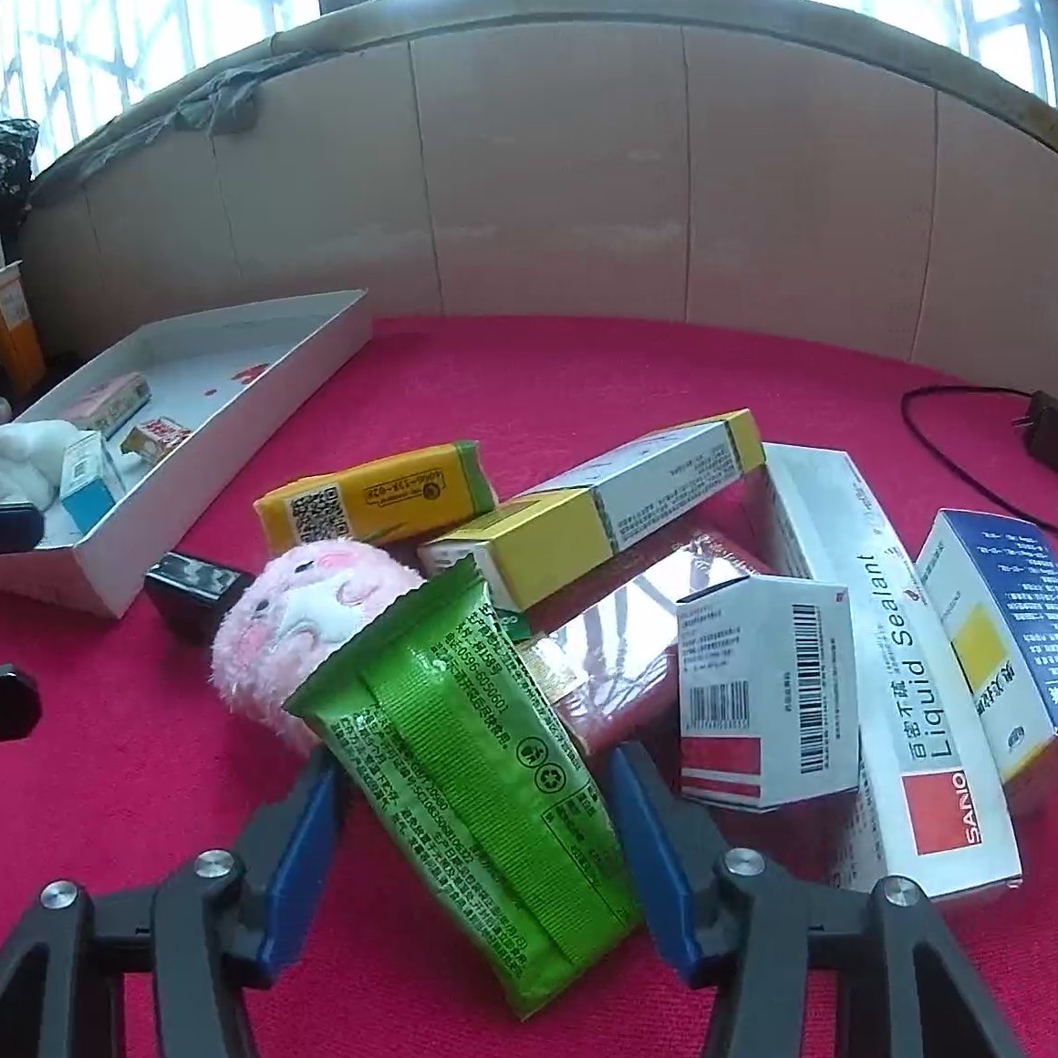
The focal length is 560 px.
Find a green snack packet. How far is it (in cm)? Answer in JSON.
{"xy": [487, 774], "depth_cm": 10.4}
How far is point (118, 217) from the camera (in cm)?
39.3
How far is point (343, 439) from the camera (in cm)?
28.4
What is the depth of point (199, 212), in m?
0.386
